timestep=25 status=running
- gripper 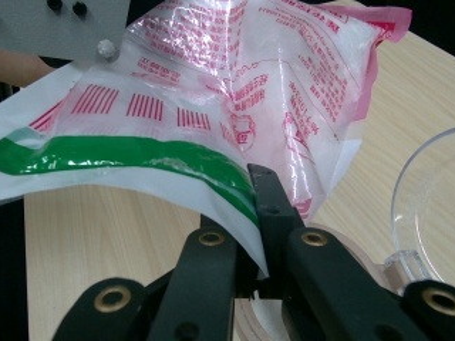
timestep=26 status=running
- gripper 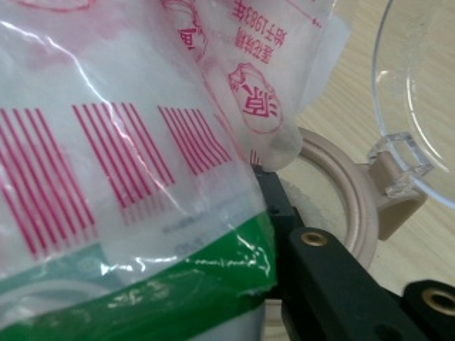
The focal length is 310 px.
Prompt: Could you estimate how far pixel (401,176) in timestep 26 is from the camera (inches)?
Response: The depth is 4.3 in.

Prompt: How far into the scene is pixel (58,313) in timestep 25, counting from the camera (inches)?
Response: I'd estimate 9.2 in.

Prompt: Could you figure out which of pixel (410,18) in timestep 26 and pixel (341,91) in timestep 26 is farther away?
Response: Looks like pixel (341,91) in timestep 26.

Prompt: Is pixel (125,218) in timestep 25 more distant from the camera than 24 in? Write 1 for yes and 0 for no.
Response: 0

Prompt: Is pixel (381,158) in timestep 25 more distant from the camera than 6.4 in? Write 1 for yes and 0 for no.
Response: 1

